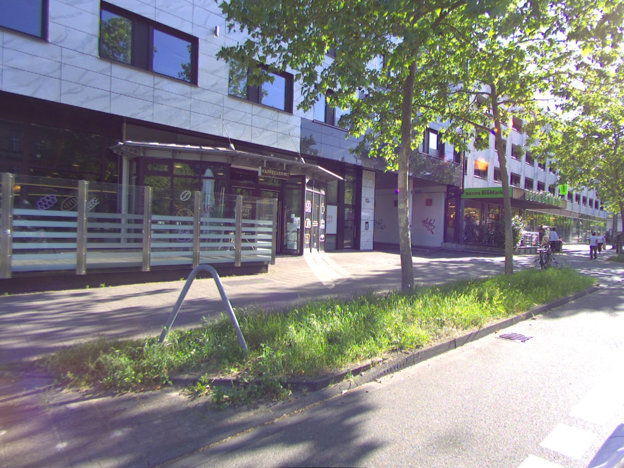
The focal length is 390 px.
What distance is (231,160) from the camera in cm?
1298

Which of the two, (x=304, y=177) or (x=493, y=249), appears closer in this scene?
(x=304, y=177)

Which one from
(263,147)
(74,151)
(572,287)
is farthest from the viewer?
(263,147)

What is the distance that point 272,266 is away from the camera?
11.9m

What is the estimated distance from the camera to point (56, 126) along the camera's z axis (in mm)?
11813

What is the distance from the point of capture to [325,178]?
17272mm

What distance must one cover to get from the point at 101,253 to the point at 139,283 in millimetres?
2018

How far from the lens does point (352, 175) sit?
808 inches

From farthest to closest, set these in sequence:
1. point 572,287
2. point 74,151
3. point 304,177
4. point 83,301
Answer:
point 304,177
point 74,151
point 572,287
point 83,301

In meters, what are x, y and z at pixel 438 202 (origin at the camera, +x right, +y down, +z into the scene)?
(8.87, -2.09, 26.91)

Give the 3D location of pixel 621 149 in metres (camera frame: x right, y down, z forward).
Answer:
(17.50, -4.59, 21.32)

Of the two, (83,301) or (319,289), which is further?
(319,289)

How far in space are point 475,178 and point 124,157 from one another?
2785 centimetres

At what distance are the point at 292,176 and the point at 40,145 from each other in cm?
821

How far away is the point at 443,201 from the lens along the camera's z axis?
26.6 metres

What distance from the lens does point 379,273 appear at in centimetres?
1136

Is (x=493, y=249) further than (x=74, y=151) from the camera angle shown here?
Yes

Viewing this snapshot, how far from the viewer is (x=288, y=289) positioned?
8.38 metres

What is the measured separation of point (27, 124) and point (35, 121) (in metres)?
0.22

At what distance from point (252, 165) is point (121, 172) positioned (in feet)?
14.0

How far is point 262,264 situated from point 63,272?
4.68m

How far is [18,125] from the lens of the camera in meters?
11.6

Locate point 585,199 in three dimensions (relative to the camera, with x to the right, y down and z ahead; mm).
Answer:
(40558, -4990, 56098)
